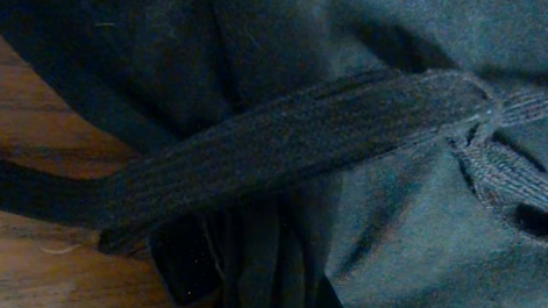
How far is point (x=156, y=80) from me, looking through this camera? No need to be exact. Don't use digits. Ten centimetres.
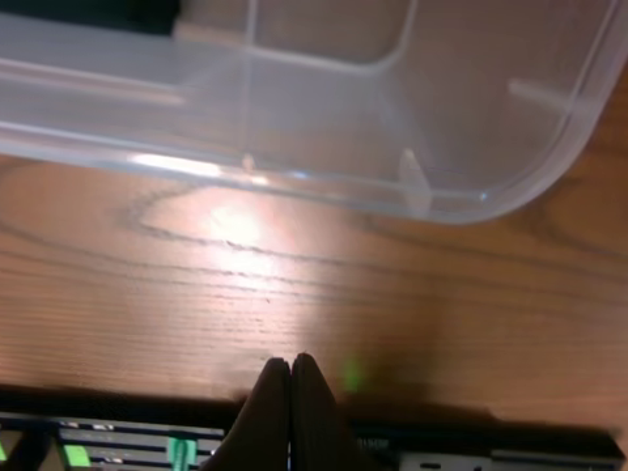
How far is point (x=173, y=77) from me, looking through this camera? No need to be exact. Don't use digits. Twenty-one centimetres.
